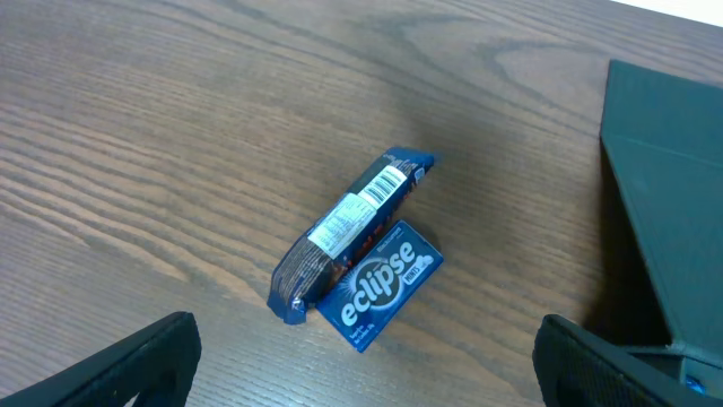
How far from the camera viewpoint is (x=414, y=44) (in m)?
0.311

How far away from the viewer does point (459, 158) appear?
0.904ft

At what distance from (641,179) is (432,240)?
0.147 m

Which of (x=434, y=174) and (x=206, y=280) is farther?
(x=434, y=174)

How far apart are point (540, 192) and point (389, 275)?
0.133 meters

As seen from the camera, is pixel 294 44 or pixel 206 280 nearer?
pixel 206 280

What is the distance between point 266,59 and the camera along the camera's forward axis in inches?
11.94

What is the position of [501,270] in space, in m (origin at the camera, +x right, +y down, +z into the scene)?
(0.092, 0.045, 0.247)

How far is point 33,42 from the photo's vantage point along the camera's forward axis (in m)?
0.306

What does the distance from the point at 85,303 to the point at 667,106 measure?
454mm

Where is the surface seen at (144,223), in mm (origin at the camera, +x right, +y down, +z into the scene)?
(-154, 13, 254)

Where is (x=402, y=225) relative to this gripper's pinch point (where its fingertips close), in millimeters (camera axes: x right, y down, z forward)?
(25, -21, 138)

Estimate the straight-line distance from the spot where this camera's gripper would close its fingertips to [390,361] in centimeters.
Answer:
14.7

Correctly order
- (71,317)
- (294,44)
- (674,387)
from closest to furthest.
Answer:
(674,387), (71,317), (294,44)

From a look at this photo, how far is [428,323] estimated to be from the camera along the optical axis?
9.23 inches

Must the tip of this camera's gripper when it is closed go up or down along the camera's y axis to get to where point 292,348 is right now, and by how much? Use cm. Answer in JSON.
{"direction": "down", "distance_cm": 5.6}

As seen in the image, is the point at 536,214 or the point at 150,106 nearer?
the point at 536,214

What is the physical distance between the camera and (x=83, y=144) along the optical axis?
27.4cm

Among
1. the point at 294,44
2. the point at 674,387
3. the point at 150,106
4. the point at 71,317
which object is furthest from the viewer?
the point at 294,44

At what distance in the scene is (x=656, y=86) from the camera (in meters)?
0.301

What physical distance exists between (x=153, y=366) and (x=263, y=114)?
0.772 feet

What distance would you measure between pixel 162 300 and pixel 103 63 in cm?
20.6

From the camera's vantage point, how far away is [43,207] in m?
0.256

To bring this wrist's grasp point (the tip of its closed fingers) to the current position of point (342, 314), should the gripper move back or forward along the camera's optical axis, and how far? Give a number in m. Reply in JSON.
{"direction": "forward", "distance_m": 0.119}

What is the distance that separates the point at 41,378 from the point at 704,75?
1.754 feet

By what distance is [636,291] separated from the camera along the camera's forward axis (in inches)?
9.61

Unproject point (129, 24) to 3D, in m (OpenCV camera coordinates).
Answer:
(-0.204, -0.156, 0.314)
